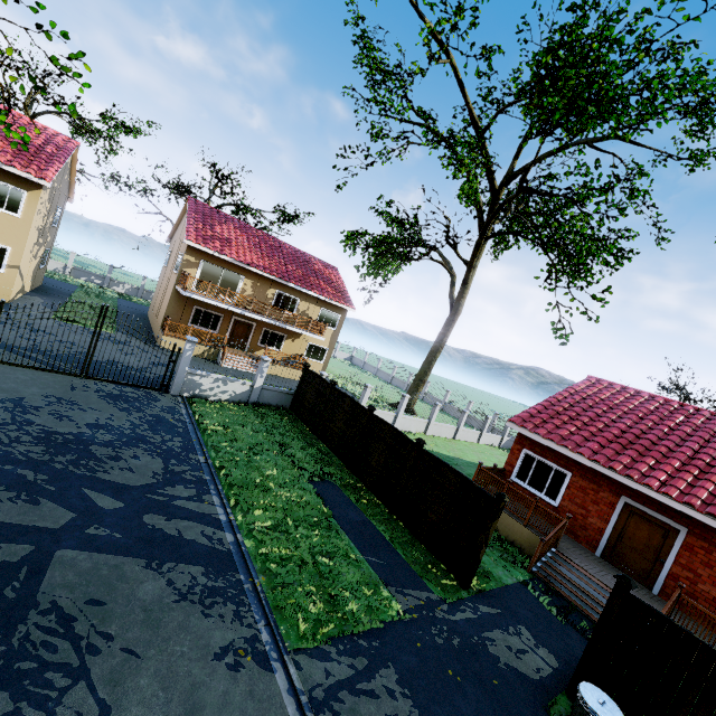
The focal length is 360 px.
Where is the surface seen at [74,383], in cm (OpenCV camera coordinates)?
(-997, 88, 1259)

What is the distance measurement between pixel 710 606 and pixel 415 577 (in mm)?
8608

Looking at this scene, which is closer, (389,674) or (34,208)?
(389,674)

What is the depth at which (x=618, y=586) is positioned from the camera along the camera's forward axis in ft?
21.9

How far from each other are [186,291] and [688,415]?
2517cm

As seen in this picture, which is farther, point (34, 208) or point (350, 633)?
point (34, 208)

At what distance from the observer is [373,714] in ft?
17.6

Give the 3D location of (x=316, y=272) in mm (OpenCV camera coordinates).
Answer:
(-3571, -7284, 30469)

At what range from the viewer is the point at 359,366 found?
5297 centimetres

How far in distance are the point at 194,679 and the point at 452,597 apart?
5.88m

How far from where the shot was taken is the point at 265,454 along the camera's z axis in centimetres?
1273

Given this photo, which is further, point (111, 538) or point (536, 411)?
point (536, 411)

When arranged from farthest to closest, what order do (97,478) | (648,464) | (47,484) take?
(648,464) → (97,478) → (47,484)

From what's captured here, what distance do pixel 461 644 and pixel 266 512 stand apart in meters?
5.17

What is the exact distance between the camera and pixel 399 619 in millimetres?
7301

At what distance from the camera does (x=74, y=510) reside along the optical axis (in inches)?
278

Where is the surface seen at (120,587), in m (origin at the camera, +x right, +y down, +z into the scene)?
(-3.90, 3.77, 5.87)

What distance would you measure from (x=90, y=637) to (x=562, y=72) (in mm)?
19978

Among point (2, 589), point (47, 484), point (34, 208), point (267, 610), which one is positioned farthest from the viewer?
point (34, 208)

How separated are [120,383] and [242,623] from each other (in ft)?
37.6

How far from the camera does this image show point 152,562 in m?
6.58

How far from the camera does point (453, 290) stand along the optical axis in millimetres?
30562

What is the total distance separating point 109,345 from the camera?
18516 millimetres
